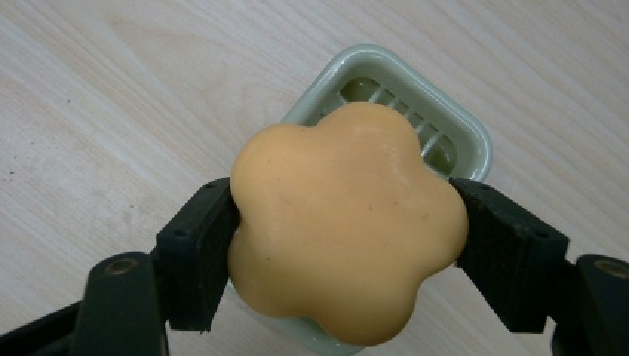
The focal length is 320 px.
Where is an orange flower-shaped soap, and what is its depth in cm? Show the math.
Position in the image: (352, 229)
Endpoints: (264, 313), (409, 125)
Span in pixels = √((409 - 264)² + (313 - 125)²) = 237 px
True span ≈ 5.8 cm
Depth = focal length · true span / span in pixels = 320 · 5.8 / 237 = 7.8 cm
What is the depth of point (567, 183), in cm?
17.8
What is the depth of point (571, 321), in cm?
6.2
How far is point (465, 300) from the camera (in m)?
0.169
